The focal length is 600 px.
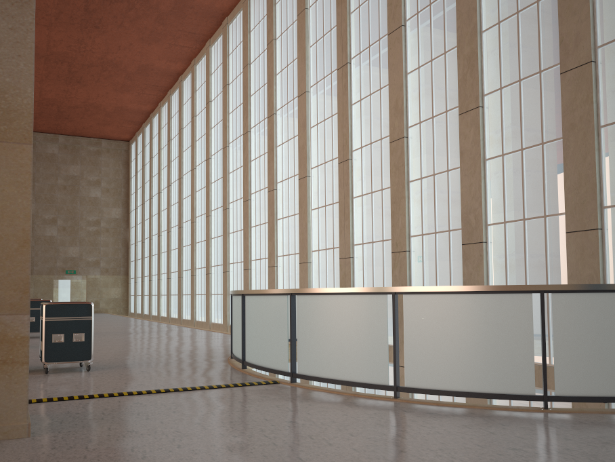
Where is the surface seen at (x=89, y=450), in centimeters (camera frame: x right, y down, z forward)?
(-237, 237, 638)

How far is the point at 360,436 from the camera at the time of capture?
6.91 m

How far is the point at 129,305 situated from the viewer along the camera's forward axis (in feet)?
194

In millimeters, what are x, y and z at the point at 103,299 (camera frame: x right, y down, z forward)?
(-20103, 6759, 58758)

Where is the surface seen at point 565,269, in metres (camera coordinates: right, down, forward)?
(5.65, 0.85, 13.18)

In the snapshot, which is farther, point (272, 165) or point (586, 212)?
point (272, 165)

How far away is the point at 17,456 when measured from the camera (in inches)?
241

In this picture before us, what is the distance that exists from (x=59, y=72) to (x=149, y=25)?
1081cm

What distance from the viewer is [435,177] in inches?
682

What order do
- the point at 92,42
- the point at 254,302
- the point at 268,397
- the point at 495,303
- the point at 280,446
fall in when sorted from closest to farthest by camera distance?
the point at 280,446, the point at 495,303, the point at 268,397, the point at 254,302, the point at 92,42

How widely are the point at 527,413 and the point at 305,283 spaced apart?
1640 centimetres

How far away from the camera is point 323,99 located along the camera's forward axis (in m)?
23.8

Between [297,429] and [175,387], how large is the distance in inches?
161

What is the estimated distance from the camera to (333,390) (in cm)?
1012

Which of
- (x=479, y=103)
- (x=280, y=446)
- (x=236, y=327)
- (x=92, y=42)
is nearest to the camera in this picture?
(x=280, y=446)

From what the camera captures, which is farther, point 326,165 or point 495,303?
point 326,165

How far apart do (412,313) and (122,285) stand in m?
54.5

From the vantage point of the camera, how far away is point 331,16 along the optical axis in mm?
23418

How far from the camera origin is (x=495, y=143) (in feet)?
50.1

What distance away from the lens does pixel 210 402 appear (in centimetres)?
918

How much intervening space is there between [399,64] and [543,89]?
19.5 ft

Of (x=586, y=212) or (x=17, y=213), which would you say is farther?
(x=586, y=212)

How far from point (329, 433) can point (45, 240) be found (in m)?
55.9
